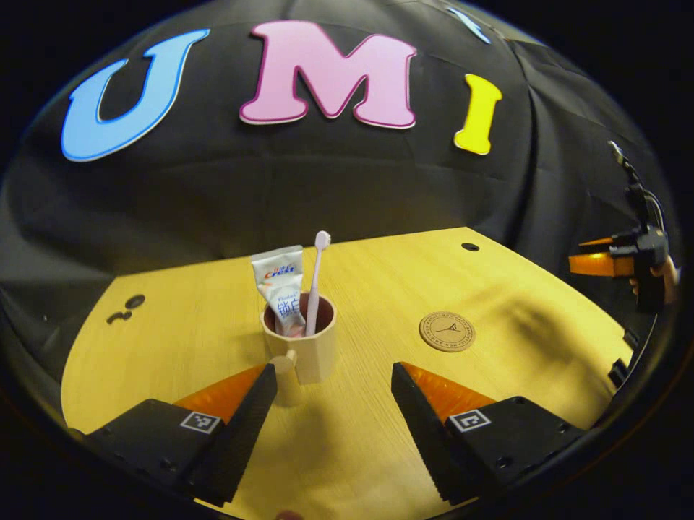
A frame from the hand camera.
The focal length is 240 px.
The round brown coaster at pixel (447, 331) — depth?
30.8 centimetres

For this image, determine the depth of the wooden desktop at pixel (522, 303).
37.0 centimetres

The white toothpaste tube at pixel (280, 285) — depth?
20.9 centimetres

what depth is the beige cup at pixel (307, 347) at
18.6 centimetres

How far is it from the point at (243, 149) over to the round brown coaster at pixel (447, 331)?
48.4 centimetres

Is the point at (525, 328) nearer the camera than the point at (491, 214) is? (yes/no)
Yes

How far away from the viewer does the point at (442, 159) sit?
49.1 centimetres

